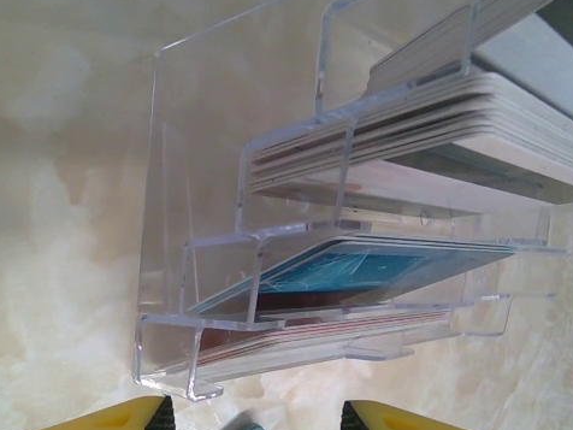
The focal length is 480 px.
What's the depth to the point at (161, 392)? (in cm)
About 14.8 cm from the camera.
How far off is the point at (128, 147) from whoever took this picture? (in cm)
The point at (128, 147) sits about 13.8 cm away.
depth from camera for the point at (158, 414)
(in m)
Looks like 0.078 m.
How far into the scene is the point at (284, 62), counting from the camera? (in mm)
Approximately 179 mm.
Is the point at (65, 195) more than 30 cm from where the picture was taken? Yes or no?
no
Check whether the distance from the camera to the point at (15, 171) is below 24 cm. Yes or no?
yes
